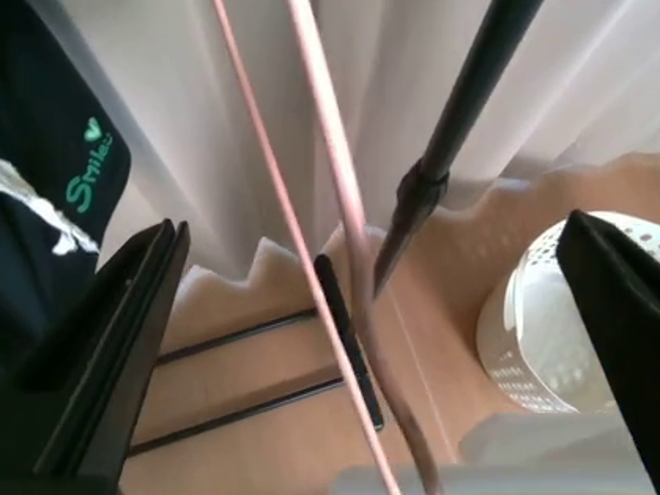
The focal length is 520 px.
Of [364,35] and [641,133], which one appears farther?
[641,133]

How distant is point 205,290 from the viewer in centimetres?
113.7

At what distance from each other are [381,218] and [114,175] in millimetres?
675

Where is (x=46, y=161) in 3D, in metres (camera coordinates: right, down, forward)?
(-0.232, -0.070, 0.423)

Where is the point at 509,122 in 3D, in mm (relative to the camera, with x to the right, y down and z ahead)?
(297, -207, 852)

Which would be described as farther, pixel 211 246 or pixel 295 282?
pixel 295 282

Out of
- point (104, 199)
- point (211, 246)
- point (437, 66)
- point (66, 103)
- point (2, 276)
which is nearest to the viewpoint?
point (2, 276)

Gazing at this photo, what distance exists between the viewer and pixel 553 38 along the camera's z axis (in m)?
0.662

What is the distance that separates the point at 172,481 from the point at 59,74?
2.838 ft

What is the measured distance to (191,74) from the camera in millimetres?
532

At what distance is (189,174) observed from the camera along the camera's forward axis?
63.1 centimetres

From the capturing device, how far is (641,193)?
1.336m

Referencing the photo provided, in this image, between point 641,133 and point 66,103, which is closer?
point 66,103

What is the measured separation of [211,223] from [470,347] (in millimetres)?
662

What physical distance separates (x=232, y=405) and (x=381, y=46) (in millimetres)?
771

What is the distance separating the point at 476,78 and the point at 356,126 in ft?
1.848

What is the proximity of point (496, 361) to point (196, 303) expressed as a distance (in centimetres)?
63.8

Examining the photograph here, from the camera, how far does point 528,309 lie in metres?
1.174

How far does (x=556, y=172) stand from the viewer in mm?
1336

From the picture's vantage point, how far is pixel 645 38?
745 millimetres

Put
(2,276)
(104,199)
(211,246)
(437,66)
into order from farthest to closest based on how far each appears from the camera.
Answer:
(211,246) → (437,66) → (104,199) → (2,276)

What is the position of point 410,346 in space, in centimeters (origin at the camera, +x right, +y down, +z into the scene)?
(17.7, 21.7, 113.3)

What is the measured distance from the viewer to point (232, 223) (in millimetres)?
869
